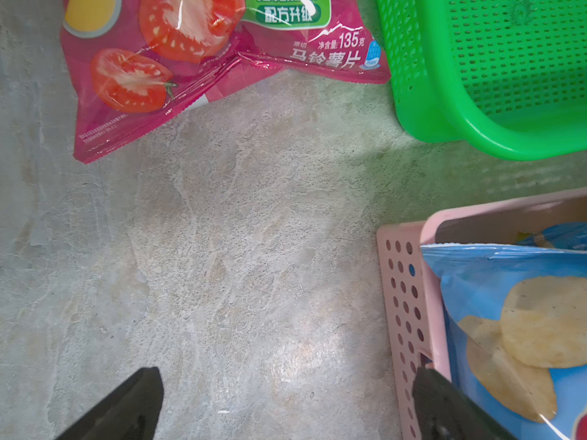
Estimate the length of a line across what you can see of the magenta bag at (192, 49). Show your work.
Real size ≈ 16.6 cm
Edge pixels: (68, 64), (368, 30)
Size in pixels = sqrt((368 - 68)^2 + (64 - 30)^2) = 302 px
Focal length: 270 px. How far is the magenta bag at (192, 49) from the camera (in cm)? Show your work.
Distance from the camera = focal length * real size / size in pixels = 270 * 16.6 / 302 = 14.8 cm
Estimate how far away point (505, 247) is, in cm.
15.0
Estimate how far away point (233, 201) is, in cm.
22.3
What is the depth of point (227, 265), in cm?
22.2
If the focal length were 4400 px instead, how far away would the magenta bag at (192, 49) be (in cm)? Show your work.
Distance from the camera = focal length * real size / size in pixels = 4400 * 16.6 / 302 = 241.9 cm
